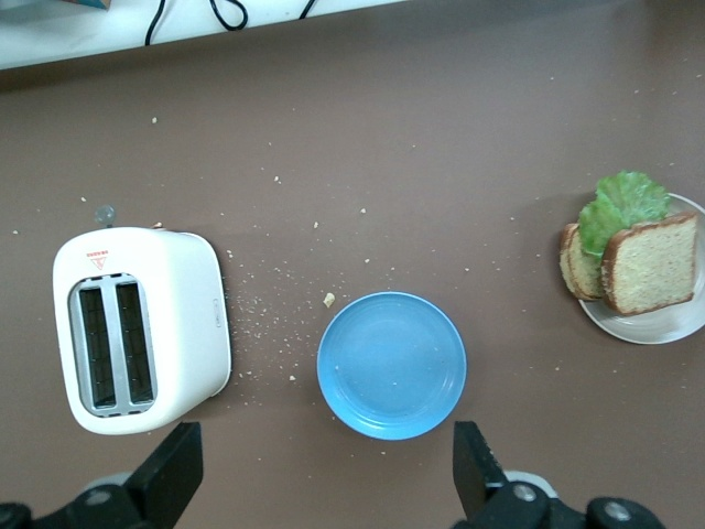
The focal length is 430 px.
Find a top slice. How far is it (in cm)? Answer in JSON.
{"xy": [650, 265], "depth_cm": 50.7}
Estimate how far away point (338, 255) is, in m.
0.593
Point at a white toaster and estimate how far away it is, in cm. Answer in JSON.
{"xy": [142, 328], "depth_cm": 46.3}
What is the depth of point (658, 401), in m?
0.567
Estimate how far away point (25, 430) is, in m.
0.622
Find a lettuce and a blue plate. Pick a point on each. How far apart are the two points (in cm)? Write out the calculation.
Lettuce: at (621, 204), depth ~ 51.7 cm
Blue plate: at (392, 364), depth ~ 58.4 cm
Difference across the image ~ 34.5 cm
Depth difference = 58.4 - 51.7 = 6.7 cm
Distance = sqrt(difference across the image**2 + depth difference**2) = sqrt(34.5**2 + 6.7**2) = 35.1 cm
